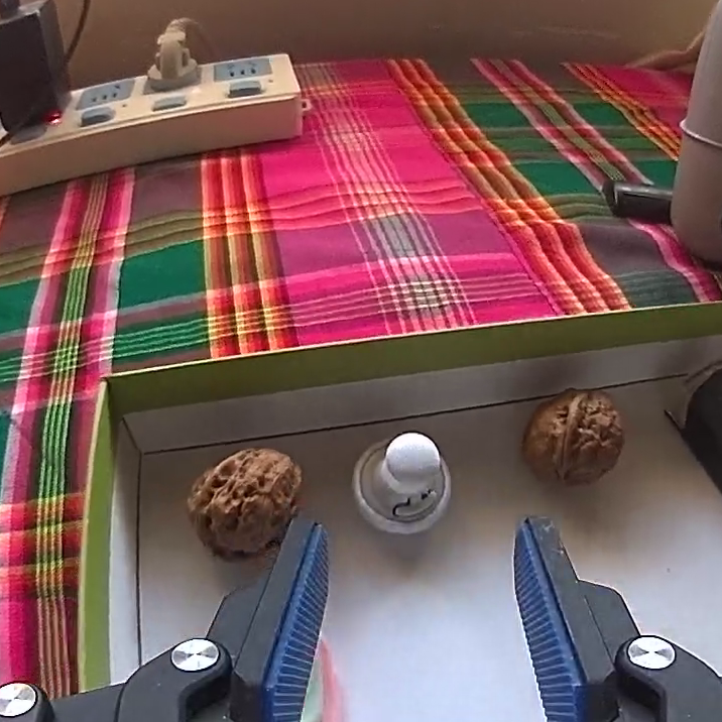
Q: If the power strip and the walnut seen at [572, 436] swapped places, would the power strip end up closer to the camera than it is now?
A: yes
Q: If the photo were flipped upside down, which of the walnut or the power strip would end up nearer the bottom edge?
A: the power strip
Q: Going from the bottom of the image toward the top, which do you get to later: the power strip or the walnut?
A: the power strip
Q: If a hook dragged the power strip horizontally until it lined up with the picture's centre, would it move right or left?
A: right
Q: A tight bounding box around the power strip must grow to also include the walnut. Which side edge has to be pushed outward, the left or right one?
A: right
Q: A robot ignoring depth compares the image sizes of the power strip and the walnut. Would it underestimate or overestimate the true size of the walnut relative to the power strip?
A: overestimate
